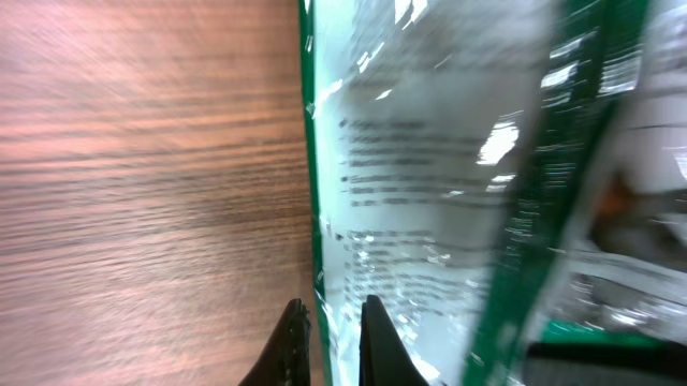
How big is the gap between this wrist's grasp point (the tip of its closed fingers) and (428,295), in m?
0.037

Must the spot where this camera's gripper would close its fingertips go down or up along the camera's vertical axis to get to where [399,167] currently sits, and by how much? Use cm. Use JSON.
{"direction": "up", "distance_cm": 4.1}

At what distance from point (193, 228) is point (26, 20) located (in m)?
0.059

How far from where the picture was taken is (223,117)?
9.0 centimetres

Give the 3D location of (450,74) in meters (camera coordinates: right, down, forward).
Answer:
(0.028, -0.032, 0.093)

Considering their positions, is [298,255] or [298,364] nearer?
[298,364]

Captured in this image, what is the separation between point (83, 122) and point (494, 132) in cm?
10.9

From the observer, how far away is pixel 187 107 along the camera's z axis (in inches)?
3.43

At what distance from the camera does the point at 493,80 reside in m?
0.097

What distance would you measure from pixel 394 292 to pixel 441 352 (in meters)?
0.034

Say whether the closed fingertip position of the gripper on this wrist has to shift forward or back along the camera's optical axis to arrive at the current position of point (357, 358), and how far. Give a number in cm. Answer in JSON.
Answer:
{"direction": "back", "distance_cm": 2.9}

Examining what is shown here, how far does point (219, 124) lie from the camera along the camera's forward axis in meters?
0.090

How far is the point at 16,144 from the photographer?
8.1cm

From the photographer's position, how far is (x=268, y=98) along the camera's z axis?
0.297ft

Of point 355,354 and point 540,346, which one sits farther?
point 540,346

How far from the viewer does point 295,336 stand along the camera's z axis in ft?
0.240

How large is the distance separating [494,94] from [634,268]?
74 mm

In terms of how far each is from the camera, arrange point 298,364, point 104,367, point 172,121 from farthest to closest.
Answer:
point 104,367, point 172,121, point 298,364

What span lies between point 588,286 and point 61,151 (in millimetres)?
160

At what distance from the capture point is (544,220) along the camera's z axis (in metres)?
0.113

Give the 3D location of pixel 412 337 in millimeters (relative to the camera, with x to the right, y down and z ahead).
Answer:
(24, 51, 123)

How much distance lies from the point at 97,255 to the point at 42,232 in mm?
14

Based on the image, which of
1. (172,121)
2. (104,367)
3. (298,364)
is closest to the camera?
(298,364)

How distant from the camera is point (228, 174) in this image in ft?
0.314

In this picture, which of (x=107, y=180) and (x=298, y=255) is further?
(x=298, y=255)

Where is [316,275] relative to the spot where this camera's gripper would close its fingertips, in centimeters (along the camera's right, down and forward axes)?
(-0.8, -0.8, 1.7)

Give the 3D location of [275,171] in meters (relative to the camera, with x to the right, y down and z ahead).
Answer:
(-0.019, -0.006, 0.098)
